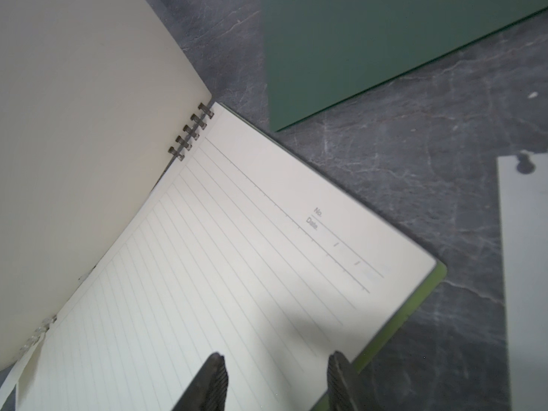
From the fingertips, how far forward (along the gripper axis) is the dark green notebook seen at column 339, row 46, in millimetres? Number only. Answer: 127
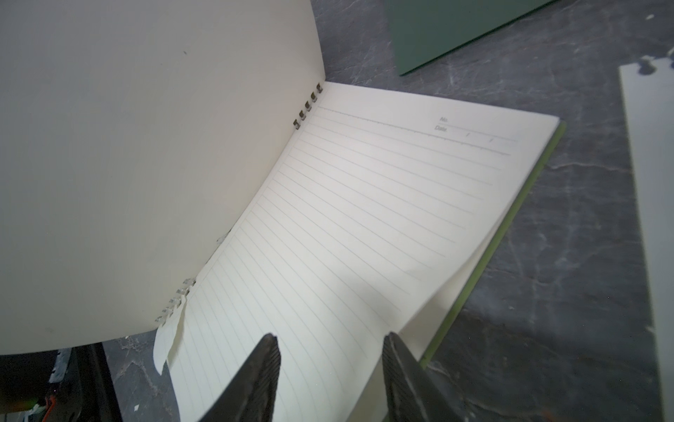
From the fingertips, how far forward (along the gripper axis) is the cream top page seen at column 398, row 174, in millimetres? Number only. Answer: 81
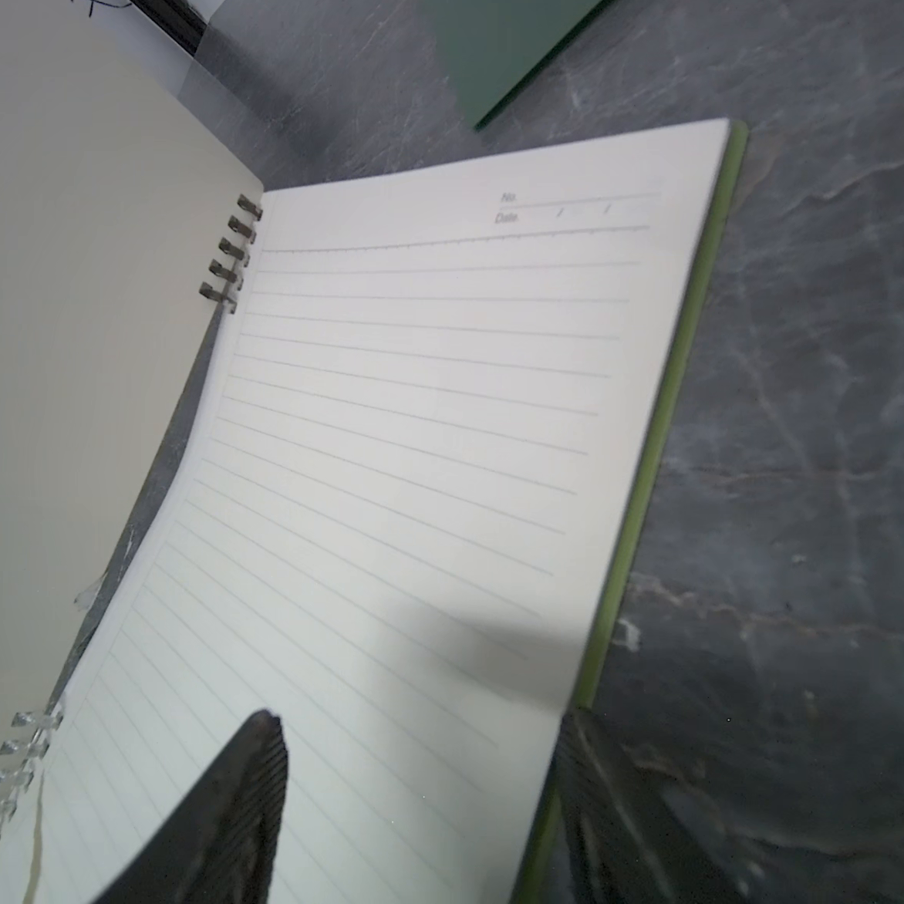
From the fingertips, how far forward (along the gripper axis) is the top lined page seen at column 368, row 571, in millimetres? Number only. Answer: 49
